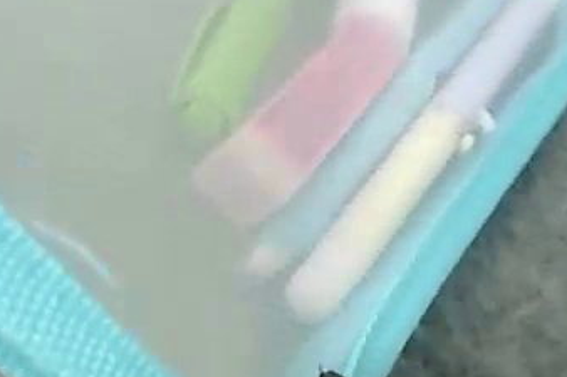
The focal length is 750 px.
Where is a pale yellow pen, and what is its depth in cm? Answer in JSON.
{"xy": [388, 200], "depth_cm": 18.8}
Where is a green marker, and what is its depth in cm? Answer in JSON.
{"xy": [232, 61], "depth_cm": 19.2}
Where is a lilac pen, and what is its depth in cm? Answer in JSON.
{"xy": [499, 44], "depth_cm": 20.4}
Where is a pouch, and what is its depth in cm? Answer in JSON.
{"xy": [26, 118], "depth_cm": 17.7}
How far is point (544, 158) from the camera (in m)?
0.222
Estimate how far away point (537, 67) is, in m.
0.206
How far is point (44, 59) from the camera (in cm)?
18.1
